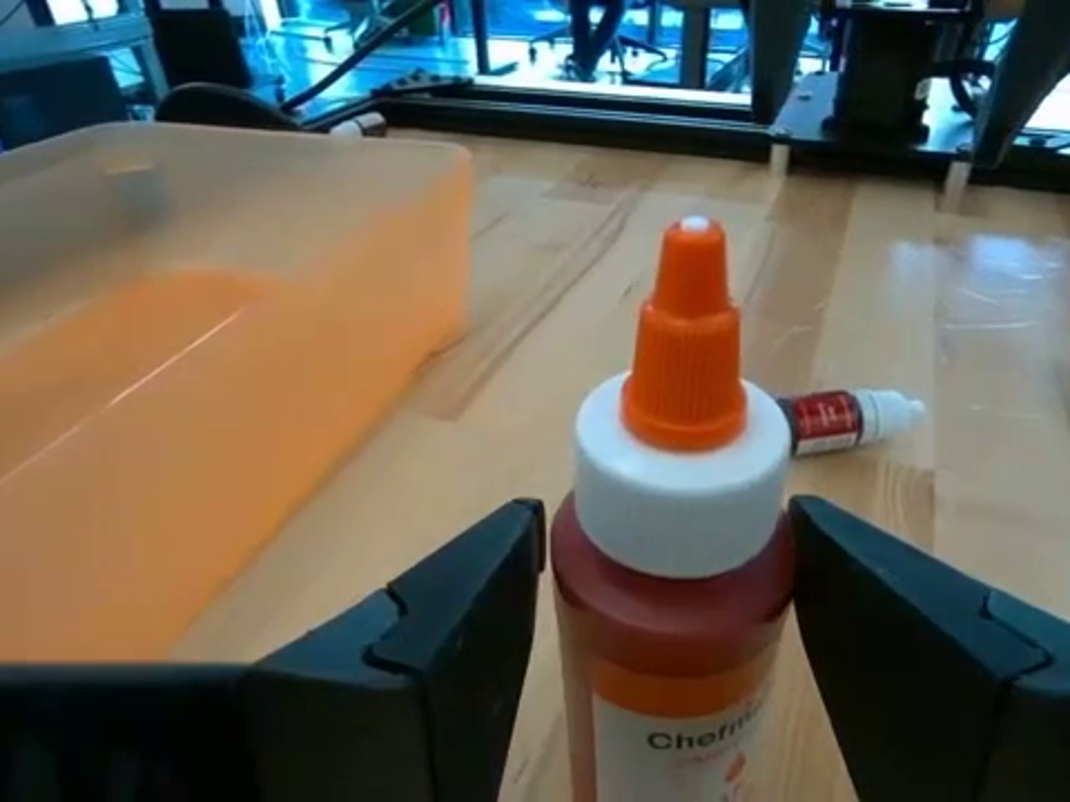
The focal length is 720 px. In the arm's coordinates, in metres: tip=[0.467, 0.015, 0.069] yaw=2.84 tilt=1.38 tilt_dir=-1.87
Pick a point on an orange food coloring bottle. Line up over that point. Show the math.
Orange food coloring bottle: at (669, 446)
Spot straight below the gripper: (646, 795)
Error right in the picture ≈ -0.003 m
Error up in the picture ≈ -0.014 m (as if seen from straight overhead; perspective puts the point's pixel above the landing spot)
Picture right, in the arm's axes = (cos(yaw), sin(yaw)) = (cos(2.84), sin(2.84)) = (-0.955, 0.297)
Picture up, in the arm's axes = (-sin(yaw), cos(yaw)) = (-0.297, -0.955)
Move = error right · picture right + error up · picture up = -0.003 · (-0.955, 0.297) + (-0.014) · (-0.297, -0.955) = (0.007, 0.012) m
Target = tip + move = (0.467, 0.015) + (0.007, 0.012) = (0.474, 0.027) m
Length of the move = √(0.007² + 0.012²) = 0.014 m
Already lined up (within 0.02 m)? 0.014 < 0.02, so yes
